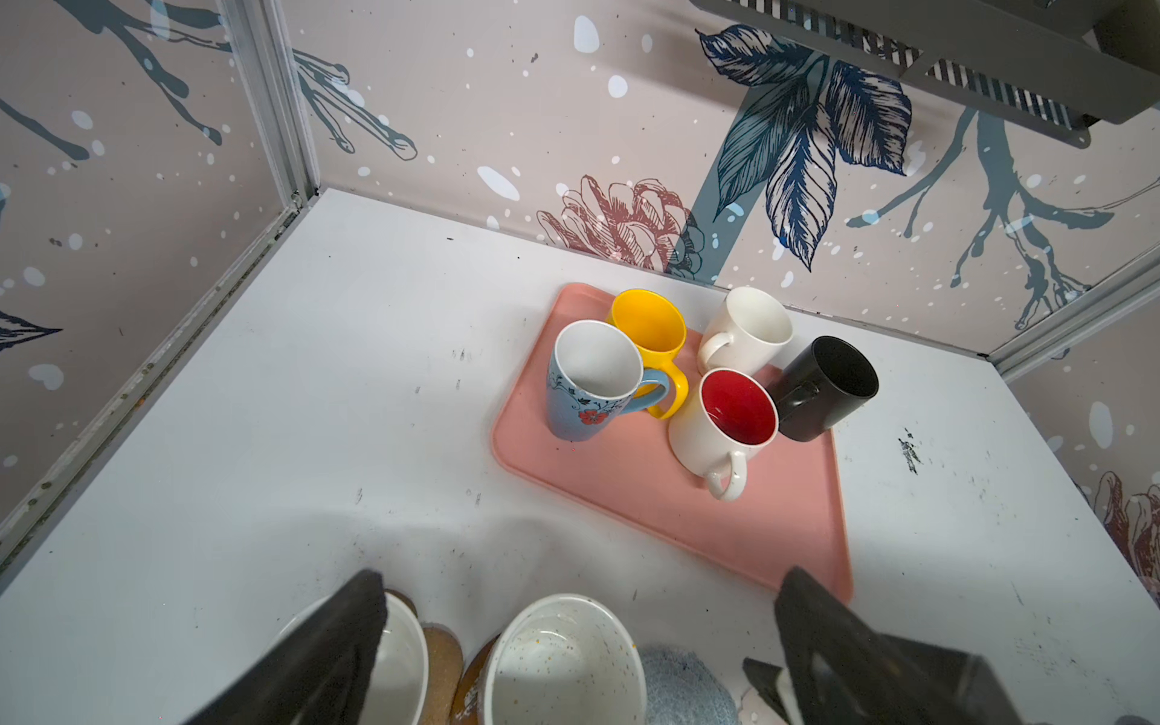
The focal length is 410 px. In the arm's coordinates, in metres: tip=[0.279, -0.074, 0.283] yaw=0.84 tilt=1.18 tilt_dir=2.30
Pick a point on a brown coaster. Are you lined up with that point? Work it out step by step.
Brown coaster: at (444, 653)
Going straight down, the gripper lands at: (495, 664)
Gap right in the image ≈ -0.027 m
Gap up in the image ≈ 0.014 m
Image right, in the arm's axes = (cos(yaw), sin(yaw)) = (cos(0.84), sin(0.84)) = (0.667, 0.745)
Image up, in the arm's axes = (-sin(yaw), cos(yaw)) = (-0.745, 0.667)
Move = gap right · image right + gap up · image up = -0.027 · (0.667, 0.745) + 0.014 · (-0.745, 0.667) = (-0.028, -0.011) m
Target = tip + move = (0.279, -0.074) + (-0.028, -0.011) = (0.251, -0.085) m
Length of the move = √((-0.028)² + (-0.011)²) = 0.030 m
Lined up (within 0.02 m)? 0.030 ≥ 0.02, so no
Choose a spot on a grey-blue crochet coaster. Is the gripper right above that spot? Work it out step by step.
Grey-blue crochet coaster: at (690, 698)
Going straight down, the gripper lands at: (495, 664)
Gap right in the image ≈ 0.162 m
Gap up in the image ≈ -0.012 m
Image right, in the arm's axes = (cos(yaw), sin(yaw)) = (cos(0.84), sin(0.84)) = (0.667, 0.745)
Image up, in the arm's axes = (-sin(yaw), cos(yaw)) = (-0.745, 0.667)
Move = gap right · image right + gap up · image up = 0.162 · (0.667, 0.745) + (-0.012) · (-0.745, 0.667) = (0.117, 0.113) m
Target = tip + move = (0.279, -0.074) + (0.117, 0.113) = (0.396, 0.039) m
Length of the move = √(0.117² + 0.113²) = 0.163 m
Lined up (within 0.02 m)? 0.163 ≥ 0.02, so no
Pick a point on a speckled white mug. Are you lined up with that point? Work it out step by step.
Speckled white mug: at (565, 673)
Going straight down, the gripper lands at: (495, 664)
Gap right in the image ≈ 0.060 m
Gap up in the image ≈ 0.002 m
Image right, in the arm's axes = (cos(yaw), sin(yaw)) = (cos(0.84), sin(0.84)) = (0.667, 0.745)
Image up, in the arm's axes = (-sin(yaw), cos(yaw)) = (-0.745, 0.667)
Move = gap right · image right + gap up · image up = 0.060 · (0.667, 0.745) + 0.002 · (-0.745, 0.667) = (0.039, 0.046) m
Target = tip + move = (0.279, -0.074) + (0.039, 0.046) = (0.318, -0.028) m
Length of the move = √(0.039² + 0.046²) = 0.060 m
Lined up (within 0.02 m)? 0.060 ≥ 0.02, so no
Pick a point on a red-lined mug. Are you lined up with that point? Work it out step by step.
Red-lined mug: at (734, 409)
Going straight down, the gripper lands at: (495, 664)
Gap right in the image ≈ 0.239 m
Gap up in the image ≈ 0.218 m
Image right, in the arm's axes = (cos(yaw), sin(yaw)) = (cos(0.84), sin(0.84)) = (0.667, 0.745)
Image up, in the arm's axes = (-sin(yaw), cos(yaw)) = (-0.745, 0.667)
Move = gap right · image right + gap up · image up = 0.239 · (0.667, 0.745) + 0.218 · (-0.745, 0.667) = (-0.003, 0.323) m
Target = tip + move = (0.279, -0.074) + (-0.003, 0.323) = (0.276, 0.249) m
Length of the move = √((-0.003)² + 0.323²) = 0.323 m
Lined up (within 0.02 m)? 0.323 ≥ 0.02, so no
